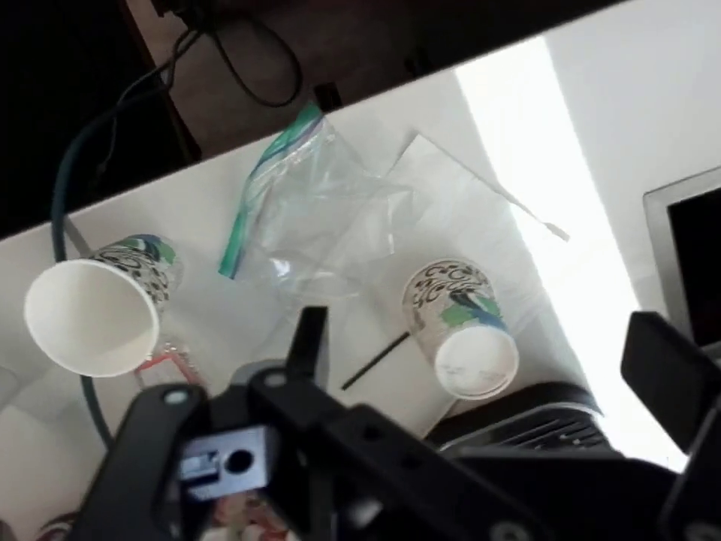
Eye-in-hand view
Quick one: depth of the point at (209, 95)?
Approximately 126.6 cm
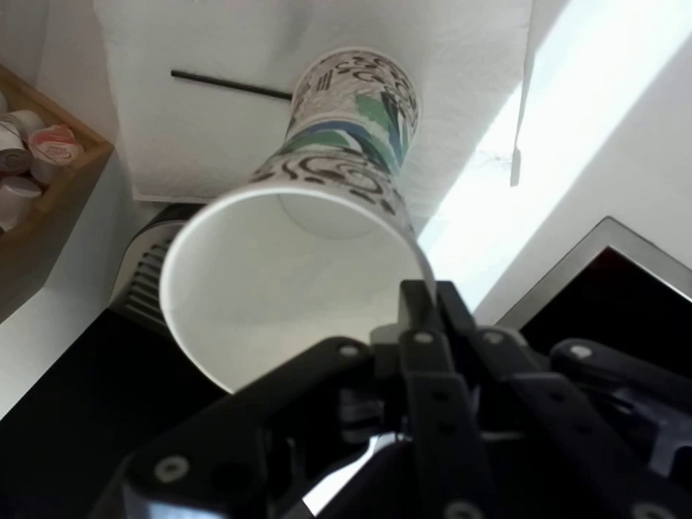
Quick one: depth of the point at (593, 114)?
Approximately 34.3 cm
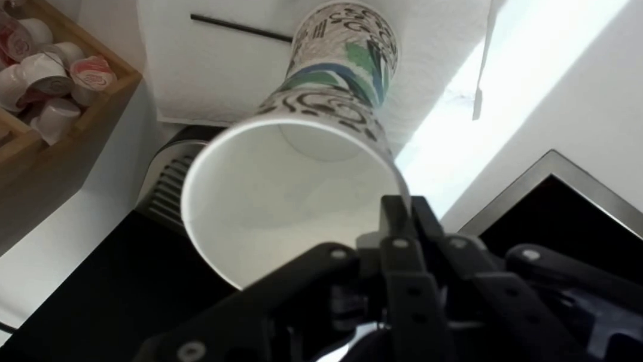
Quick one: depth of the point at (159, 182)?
Approximately 40.9 cm
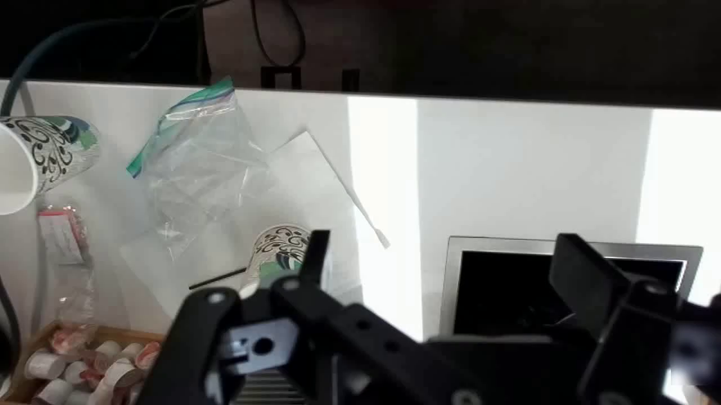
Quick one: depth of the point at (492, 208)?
Approximately 45.9 cm
